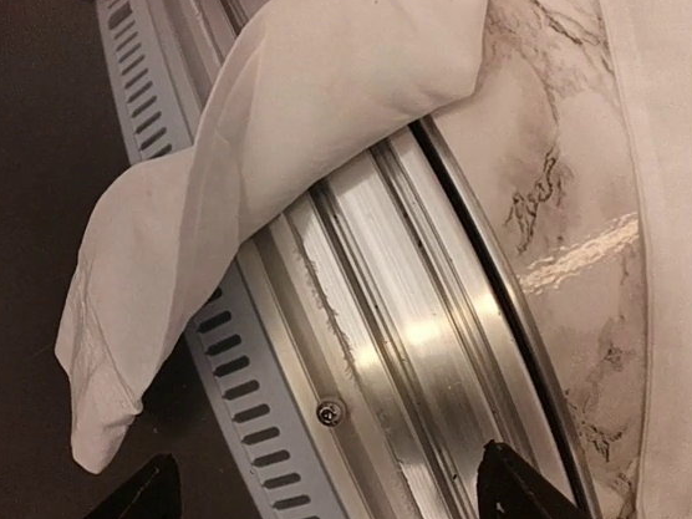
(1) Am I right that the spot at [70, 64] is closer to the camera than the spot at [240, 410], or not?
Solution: No
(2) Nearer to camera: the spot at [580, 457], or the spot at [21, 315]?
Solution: The spot at [580, 457]
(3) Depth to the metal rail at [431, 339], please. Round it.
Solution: 16 cm
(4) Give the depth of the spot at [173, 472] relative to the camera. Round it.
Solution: 9 cm
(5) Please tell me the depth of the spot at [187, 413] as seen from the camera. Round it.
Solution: 18 cm
